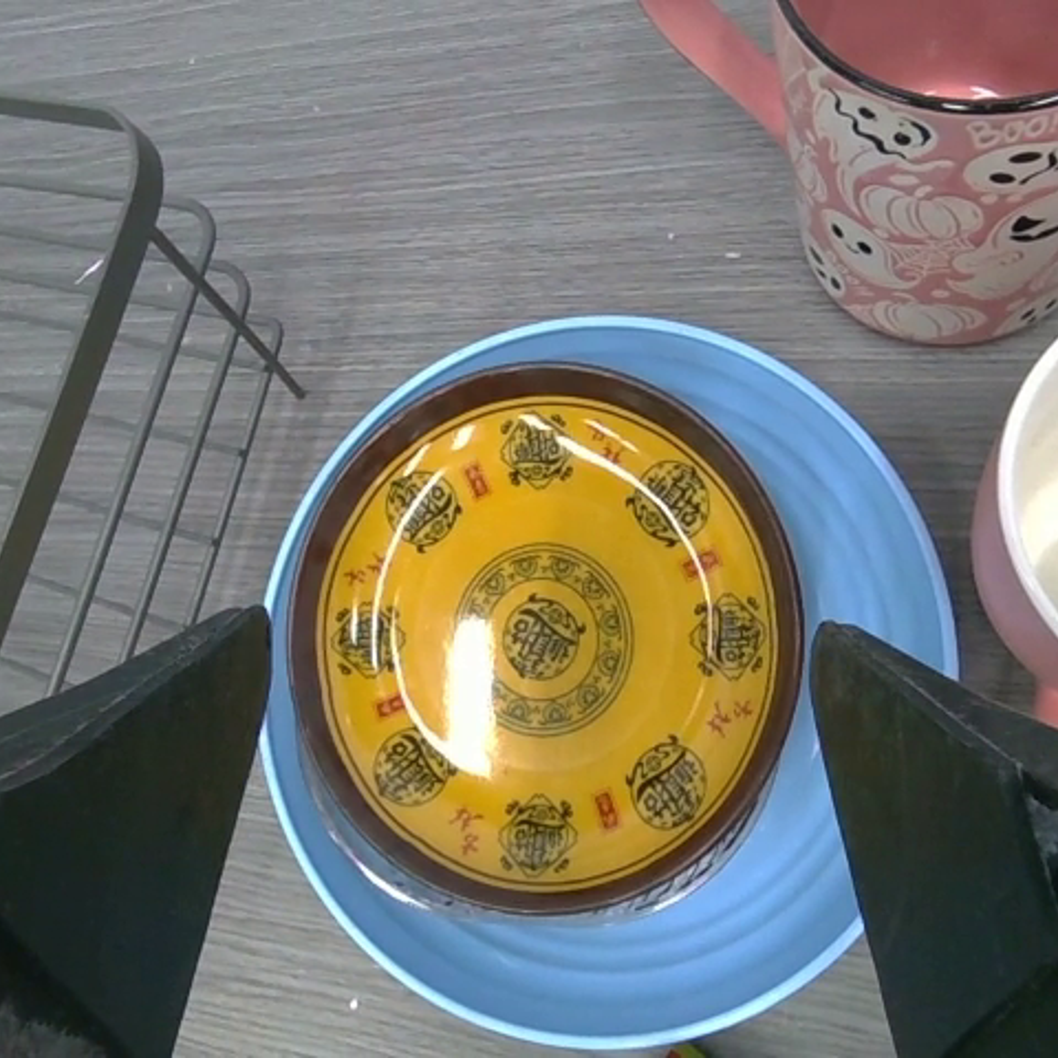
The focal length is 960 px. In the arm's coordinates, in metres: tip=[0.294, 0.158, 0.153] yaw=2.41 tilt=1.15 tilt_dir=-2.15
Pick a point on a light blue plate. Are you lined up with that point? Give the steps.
Light blue plate: at (640, 981)
Where the gripper would land if lowered vertically: (680, 694)
Gap right in the picture ≈ -0.013 m
Gap up in the picture ≈ -0.074 m
Picture right, in the arm's axes = (cos(yaw), sin(yaw)) = (cos(2.41), sin(2.41)) = (-0.744, 0.668)
Picture up, in the arm's axes = (-sin(yaw), cos(yaw)) = (-0.668, -0.744)
Move = gap right × picture right + gap up × picture up = -0.013 × (-0.744, 0.668) + (-0.074) × (-0.668, -0.744) = (0.059, 0.046) m
New position = tip + move = (0.294, 0.158) + (0.059, 0.046) = (0.353, 0.204) m
Length of the move = √(0.059² + 0.046²) = 0.075 m
Lined up (within 0.02 m)? 0.075 ≥ 0.02, so no
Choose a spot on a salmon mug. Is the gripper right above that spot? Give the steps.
Salmon mug: at (970, 115)
Where the gripper would land if lowered vertically: (680, 694)
Gap right in the picture ≈ 0.074 m
Gap up in the picture ≈ 0.092 m
Picture right, in the arm's axes = (cos(yaw), sin(yaw)) = (cos(2.41), sin(2.41)) = (-0.744, 0.668)
Picture up, in the arm's axes = (-sin(yaw), cos(yaw)) = (-0.668, -0.744)
Move = gap right × picture right + gap up × picture up = 0.074 × (-0.744, 0.668) + 0.092 × (-0.668, -0.744) = (-0.117, -0.019) m
New position = tip + move = (0.294, 0.158) + (-0.117, -0.019) = (0.177, 0.139) m
Length of the move = √((-0.117)² + (-0.019)²) = 0.119 m
Lined up (within 0.02 m)? 0.119 ≥ 0.02, so no
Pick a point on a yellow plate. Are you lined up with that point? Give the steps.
Yellow plate: at (543, 622)
Where the gripper would land if lowered vertically: (680, 694)
Gap right in the picture ≈ -0.039 m
Gap up in the picture ≈ 0.021 m
Picture right, in the arm's axes = (cos(yaw), sin(yaw)) = (cos(2.41), sin(2.41)) = (-0.744, 0.668)
Picture up, in the arm's axes = (-sin(yaw), cos(yaw)) = (-0.668, -0.744)
Move = gap right × picture right + gap up × picture up = -0.039 × (-0.744, 0.668) + 0.021 × (-0.668, -0.744) = (0.015, -0.042) m
New position = tip + move = (0.294, 0.158) + (0.015, -0.042) = (0.309, 0.116) m
Length of the move = √(0.015² + (-0.042)²) = 0.045 m
Lined up (within 0.02 m)? 0.045 ≥ 0.02, so no
